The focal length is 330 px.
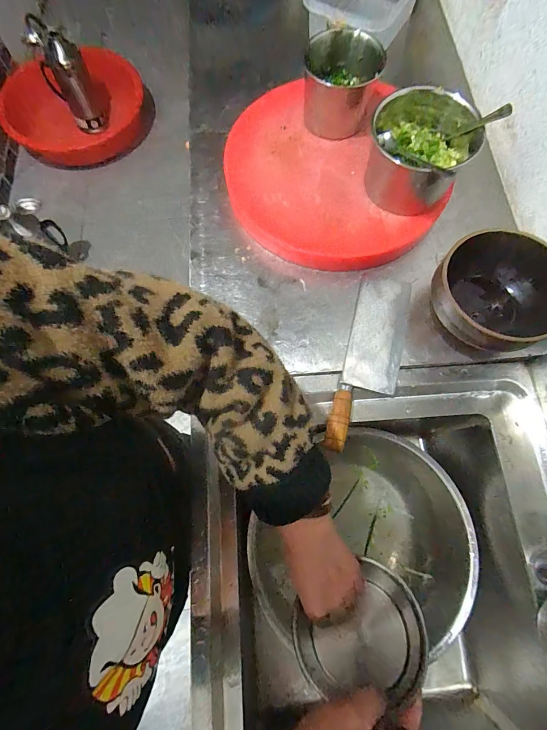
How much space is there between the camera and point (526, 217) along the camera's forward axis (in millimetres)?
573

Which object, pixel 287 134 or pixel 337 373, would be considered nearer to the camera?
pixel 337 373

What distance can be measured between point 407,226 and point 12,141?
1.929 meters

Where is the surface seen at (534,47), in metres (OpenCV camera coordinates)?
(0.420, -0.511, 0.540)

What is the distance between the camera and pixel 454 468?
64.9 centimetres

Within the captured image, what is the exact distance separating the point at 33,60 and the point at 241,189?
1.613 meters

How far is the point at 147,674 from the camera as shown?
8.81 inches

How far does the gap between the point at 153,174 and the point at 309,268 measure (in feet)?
4.269

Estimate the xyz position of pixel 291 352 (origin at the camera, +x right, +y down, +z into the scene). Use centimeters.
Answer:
(2.9, -2.0, 54.1)

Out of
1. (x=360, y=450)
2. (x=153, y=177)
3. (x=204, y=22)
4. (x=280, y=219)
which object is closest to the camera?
(x=280, y=219)

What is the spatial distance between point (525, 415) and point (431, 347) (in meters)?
0.174

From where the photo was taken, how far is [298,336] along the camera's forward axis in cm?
54.8

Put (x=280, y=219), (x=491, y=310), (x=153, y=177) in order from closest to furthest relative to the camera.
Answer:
(x=491, y=310)
(x=280, y=219)
(x=153, y=177)

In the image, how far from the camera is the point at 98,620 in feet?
0.617

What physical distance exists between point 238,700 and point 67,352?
490mm

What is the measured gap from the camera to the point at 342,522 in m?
0.642

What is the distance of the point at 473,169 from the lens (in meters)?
0.644

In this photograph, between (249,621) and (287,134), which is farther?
(287,134)

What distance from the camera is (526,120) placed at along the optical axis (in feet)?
1.874

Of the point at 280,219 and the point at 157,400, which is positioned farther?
the point at 280,219

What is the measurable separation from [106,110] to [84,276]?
1.952 metres

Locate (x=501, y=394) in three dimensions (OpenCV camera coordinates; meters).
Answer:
(0.363, 0.047, 0.525)

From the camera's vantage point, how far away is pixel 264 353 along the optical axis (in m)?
0.274
